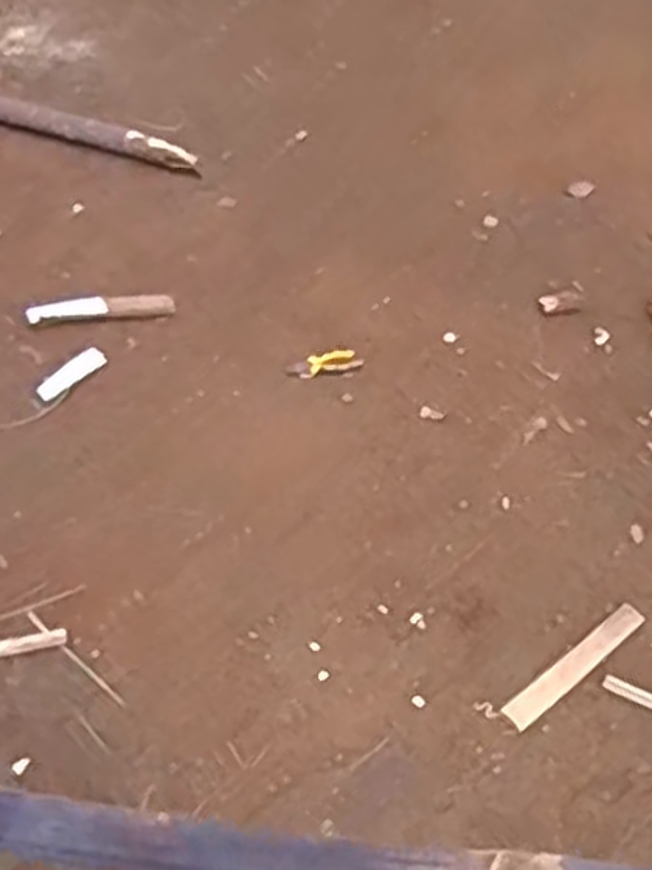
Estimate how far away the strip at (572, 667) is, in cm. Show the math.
Opposite edges: (509, 722), (639, 611)
Physical size ≈ 29.4 cm
Size in pixels = √((639 − 509)² + (722 − 611)²) = 171 px
Focal length ≈ 1000 px
Distance = focal length × physical size / size in pixels = 1000 × 29.4 / 171 = 171.9 cm
